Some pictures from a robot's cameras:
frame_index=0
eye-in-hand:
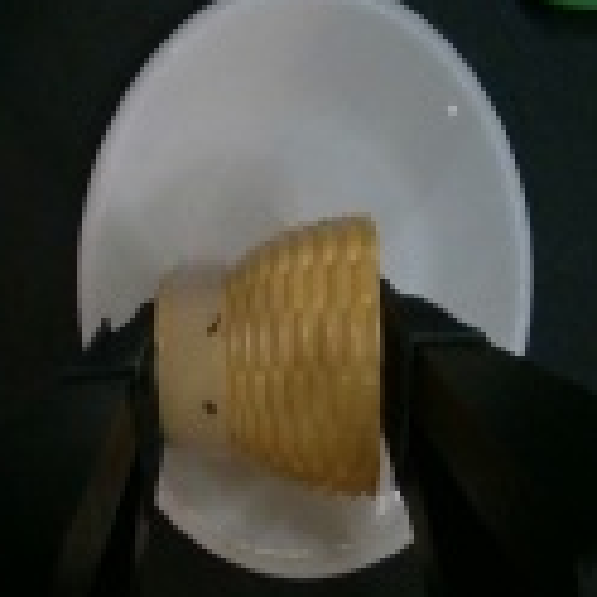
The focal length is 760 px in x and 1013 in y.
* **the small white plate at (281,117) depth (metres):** 0.171
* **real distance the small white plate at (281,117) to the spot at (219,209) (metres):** 0.021
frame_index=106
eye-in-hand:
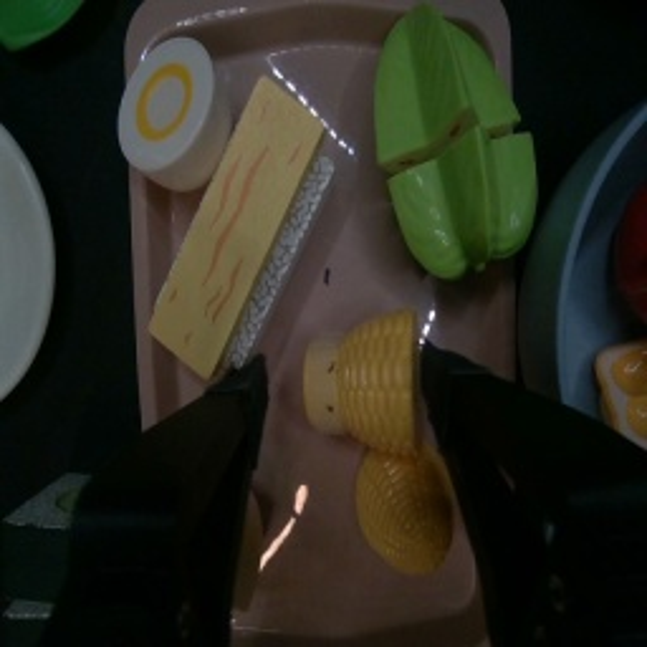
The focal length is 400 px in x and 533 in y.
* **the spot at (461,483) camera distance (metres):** 0.116
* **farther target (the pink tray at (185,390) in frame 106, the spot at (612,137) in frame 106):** pink tray at (185,390) in frame 106
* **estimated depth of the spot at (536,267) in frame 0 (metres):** 0.184
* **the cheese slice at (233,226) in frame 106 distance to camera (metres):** 0.143
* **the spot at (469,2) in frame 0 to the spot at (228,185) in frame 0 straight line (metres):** 0.065
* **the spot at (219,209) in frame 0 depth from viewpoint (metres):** 0.171
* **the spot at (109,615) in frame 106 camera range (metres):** 0.066
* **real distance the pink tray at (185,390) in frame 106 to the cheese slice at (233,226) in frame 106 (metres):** 0.066
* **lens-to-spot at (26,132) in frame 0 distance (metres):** 0.169
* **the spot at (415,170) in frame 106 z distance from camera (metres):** 0.143
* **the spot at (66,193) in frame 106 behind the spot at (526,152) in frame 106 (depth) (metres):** 0.032
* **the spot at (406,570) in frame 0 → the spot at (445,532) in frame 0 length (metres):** 0.071
